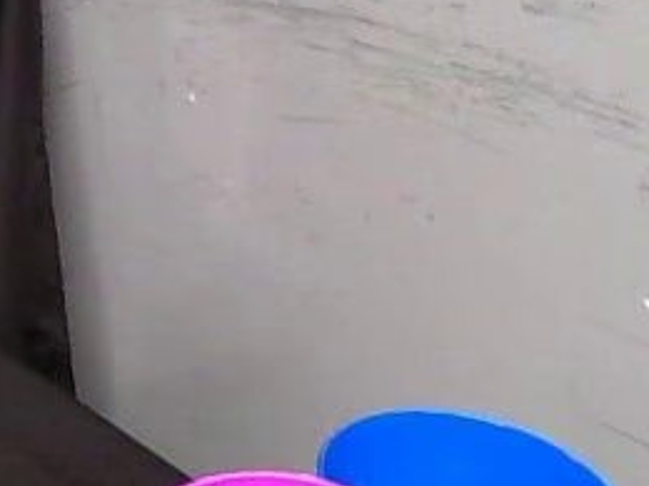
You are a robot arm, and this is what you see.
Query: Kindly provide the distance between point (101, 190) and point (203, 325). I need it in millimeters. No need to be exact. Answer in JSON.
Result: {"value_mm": 174}
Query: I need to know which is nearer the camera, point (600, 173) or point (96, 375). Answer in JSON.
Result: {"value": "point (600, 173)"}
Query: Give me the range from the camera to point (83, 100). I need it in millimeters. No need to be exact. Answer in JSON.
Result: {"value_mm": 926}
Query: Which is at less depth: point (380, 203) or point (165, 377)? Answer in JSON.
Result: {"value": "point (380, 203)"}
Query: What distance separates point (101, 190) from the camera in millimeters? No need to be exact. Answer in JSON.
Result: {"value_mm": 948}
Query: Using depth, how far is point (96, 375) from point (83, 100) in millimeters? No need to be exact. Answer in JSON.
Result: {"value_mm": 313}
